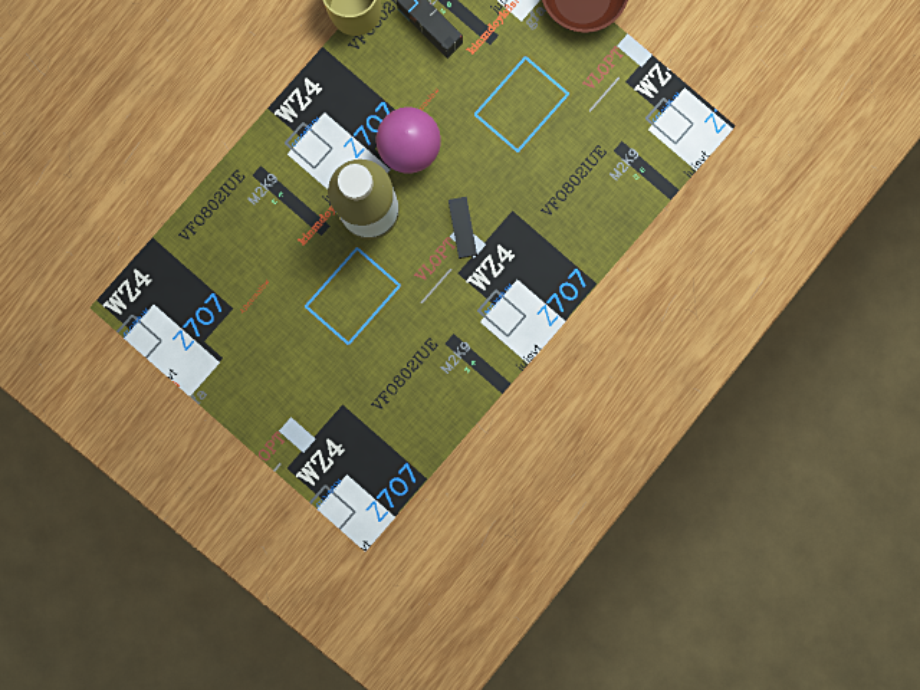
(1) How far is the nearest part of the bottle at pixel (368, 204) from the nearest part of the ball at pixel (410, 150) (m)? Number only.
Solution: 0.015
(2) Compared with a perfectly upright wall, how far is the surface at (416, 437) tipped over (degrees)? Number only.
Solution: 90
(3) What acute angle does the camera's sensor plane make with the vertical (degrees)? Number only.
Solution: 87
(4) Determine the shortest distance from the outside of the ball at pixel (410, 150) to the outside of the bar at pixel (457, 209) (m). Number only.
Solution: 0.040
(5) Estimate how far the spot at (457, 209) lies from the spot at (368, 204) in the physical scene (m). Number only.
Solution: 0.138
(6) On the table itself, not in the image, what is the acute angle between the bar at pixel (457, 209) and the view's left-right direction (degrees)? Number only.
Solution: 80
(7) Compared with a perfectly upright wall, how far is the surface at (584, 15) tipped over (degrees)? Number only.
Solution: 89
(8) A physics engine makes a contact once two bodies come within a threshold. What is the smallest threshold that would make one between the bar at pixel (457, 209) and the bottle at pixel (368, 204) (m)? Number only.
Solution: 0.052
